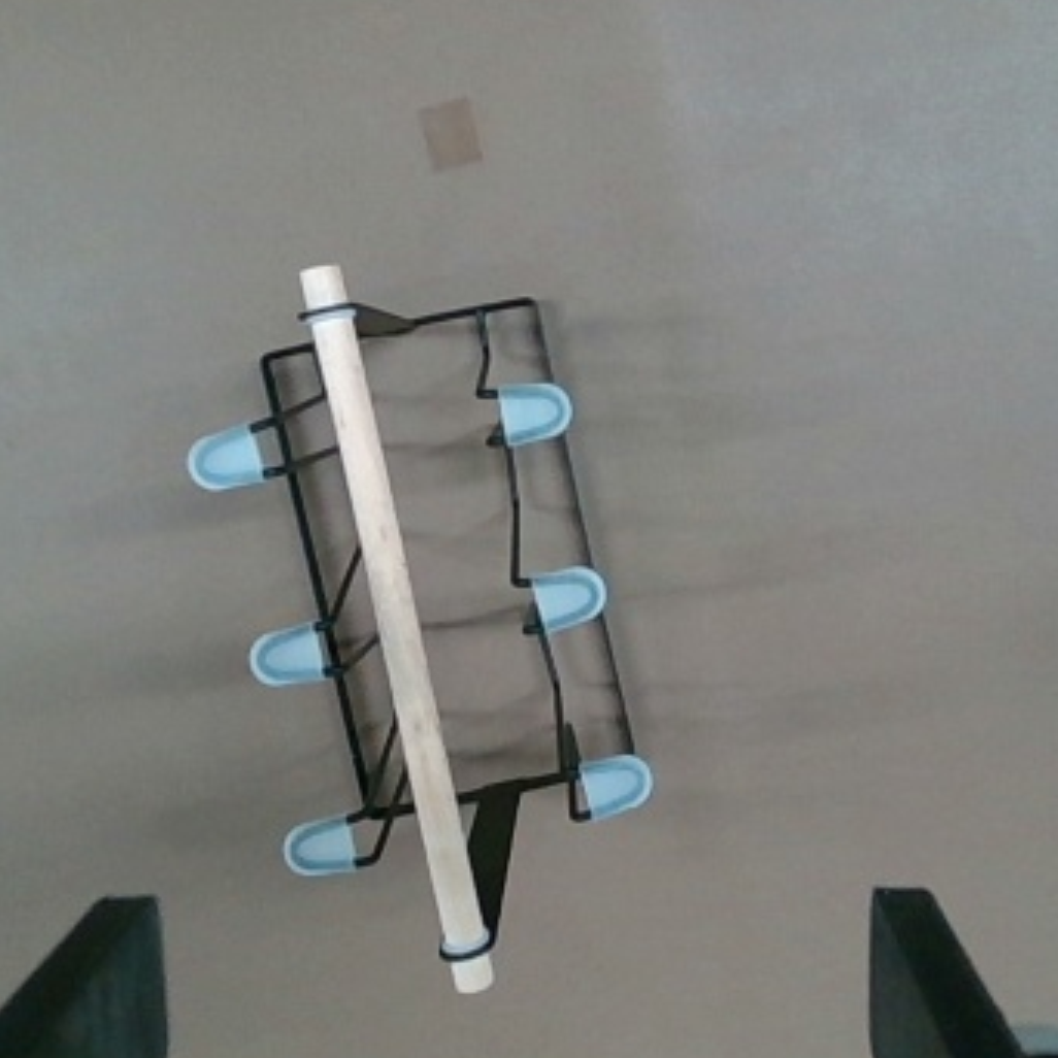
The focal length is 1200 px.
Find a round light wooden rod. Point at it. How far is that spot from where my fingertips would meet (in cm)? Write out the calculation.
Where the fingertips would meet: pixel (522, 915), depth: about 16.4 cm
Round light wooden rod: pixel (329, 317), depth: about 38.3 cm
Forward = object depth - fingertip depth = 38.3 - 16.4 = 21.9 cm
Right of the fingertips: about -7.5 cm
Down from the fingertips: about -10.8 cm
Straight-line distance = sqrt(forward^2 + right^2 + down^2) = sqrt(21.9^2 + (-7.5)^2 + (-10.8)^2) = 25.5 cm
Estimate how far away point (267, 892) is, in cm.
58.3
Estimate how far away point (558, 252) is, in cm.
56.1
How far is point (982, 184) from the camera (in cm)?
56.1
